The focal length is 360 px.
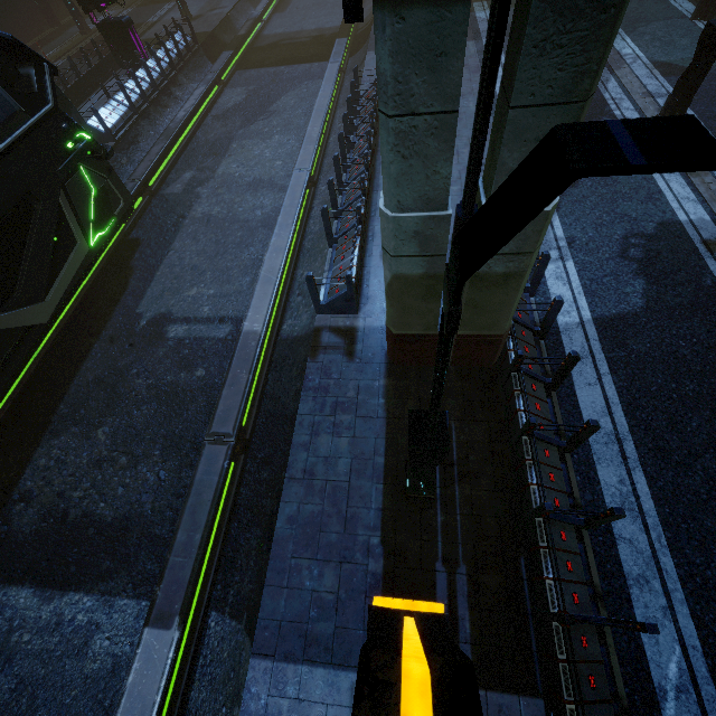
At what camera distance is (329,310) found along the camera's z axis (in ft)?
27.6

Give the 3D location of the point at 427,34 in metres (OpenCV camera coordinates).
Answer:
(0.60, -2.76, 3.05)

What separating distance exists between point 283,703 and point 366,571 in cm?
192

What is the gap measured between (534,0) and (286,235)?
8892mm

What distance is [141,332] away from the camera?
1039 centimetres

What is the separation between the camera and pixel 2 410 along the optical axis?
917 centimetres

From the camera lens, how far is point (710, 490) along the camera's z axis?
5688 millimetres

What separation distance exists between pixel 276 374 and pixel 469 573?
588 cm

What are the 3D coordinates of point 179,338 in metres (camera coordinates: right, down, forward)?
(-5.04, -0.55, 10.11)

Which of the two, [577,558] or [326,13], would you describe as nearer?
[577,558]

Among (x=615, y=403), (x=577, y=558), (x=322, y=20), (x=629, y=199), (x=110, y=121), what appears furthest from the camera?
(x=322, y=20)

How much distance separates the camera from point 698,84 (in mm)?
10000

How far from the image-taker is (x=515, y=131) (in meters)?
3.62

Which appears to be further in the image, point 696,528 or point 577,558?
point 696,528

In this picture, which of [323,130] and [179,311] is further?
[323,130]

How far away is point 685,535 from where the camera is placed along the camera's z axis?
541 cm

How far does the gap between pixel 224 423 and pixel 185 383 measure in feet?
7.77

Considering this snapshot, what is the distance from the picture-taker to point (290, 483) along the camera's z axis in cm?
647

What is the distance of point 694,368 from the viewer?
6.82 meters

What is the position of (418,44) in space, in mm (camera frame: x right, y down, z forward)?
(530, -2727, 3111)

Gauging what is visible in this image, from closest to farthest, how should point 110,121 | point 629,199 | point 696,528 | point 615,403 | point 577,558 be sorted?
1. point 577,558
2. point 696,528
3. point 615,403
4. point 629,199
5. point 110,121

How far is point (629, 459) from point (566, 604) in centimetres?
281

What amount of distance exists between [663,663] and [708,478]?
2.87 metres
